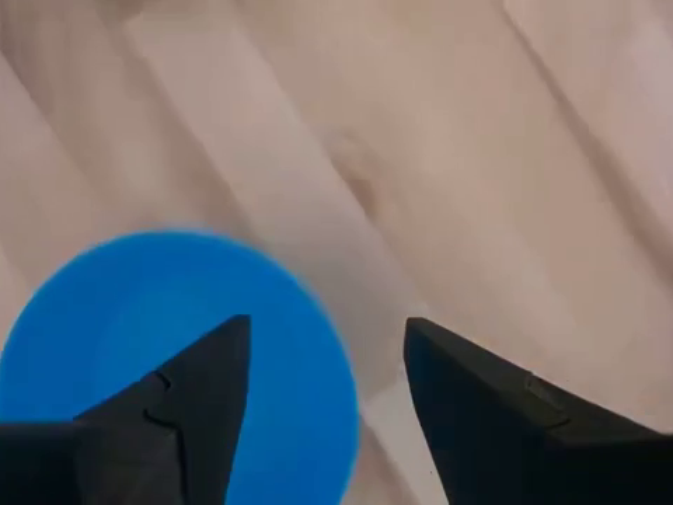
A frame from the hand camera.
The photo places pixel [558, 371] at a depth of 194 mm.
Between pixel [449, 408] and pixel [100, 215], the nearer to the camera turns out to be pixel [449, 408].
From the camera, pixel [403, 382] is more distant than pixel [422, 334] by 95 mm.
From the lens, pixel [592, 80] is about 195 mm away.
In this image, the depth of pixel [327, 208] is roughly 191 mm.
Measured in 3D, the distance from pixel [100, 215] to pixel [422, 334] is 156 mm.
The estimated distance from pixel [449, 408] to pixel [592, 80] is 170 mm.
